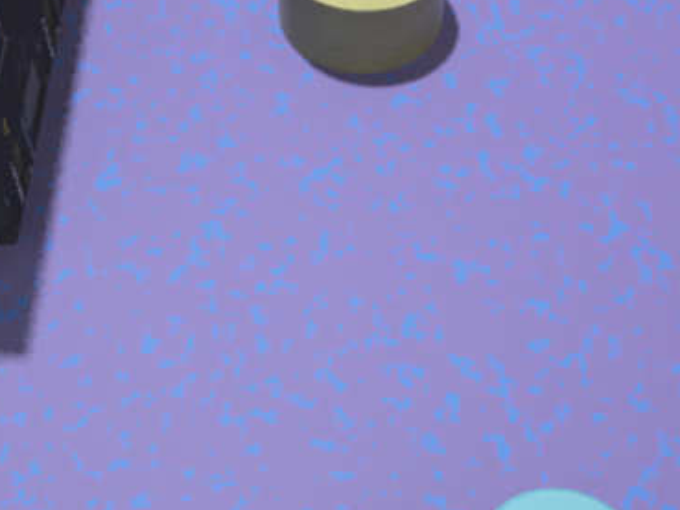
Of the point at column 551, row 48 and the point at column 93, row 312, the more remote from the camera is the point at column 551, row 48.
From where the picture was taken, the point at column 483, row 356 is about 53.6 centimeters away.
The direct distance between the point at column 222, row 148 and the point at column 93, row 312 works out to 11.7 centimeters.
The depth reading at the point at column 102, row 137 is 60.9 centimeters.
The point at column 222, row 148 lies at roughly 60.6 centimeters from the camera.
